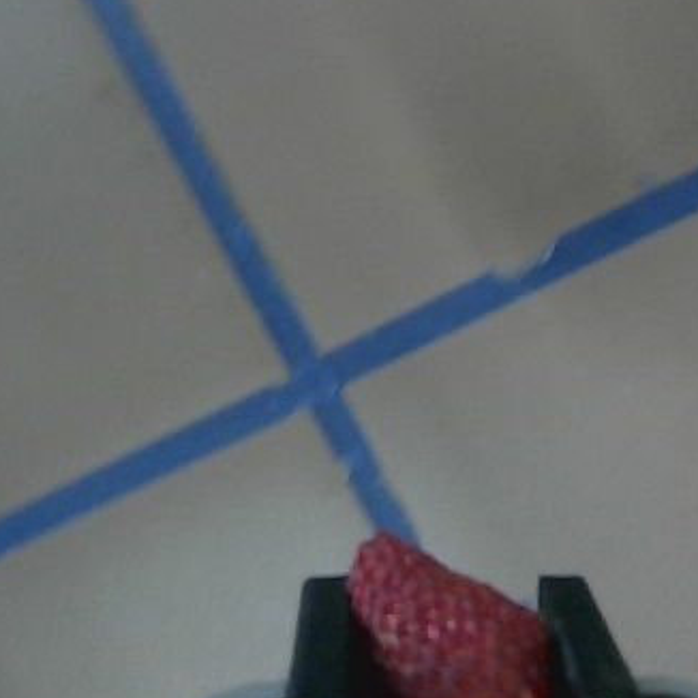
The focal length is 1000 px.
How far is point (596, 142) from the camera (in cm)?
23.8
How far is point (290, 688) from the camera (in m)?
0.126
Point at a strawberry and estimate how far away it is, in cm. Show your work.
Pixel: (459, 684)
Endpoints: (368, 663), (546, 659)
Apparent size = √((546 - 368)² + (663 - 659)²) = 178 px
Actual size ≈ 2.5 cm
Distance from the camera = focal length · actual size / apparent size = 1000 · 2.5 / 178 = 14.0 cm
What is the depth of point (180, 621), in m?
0.266
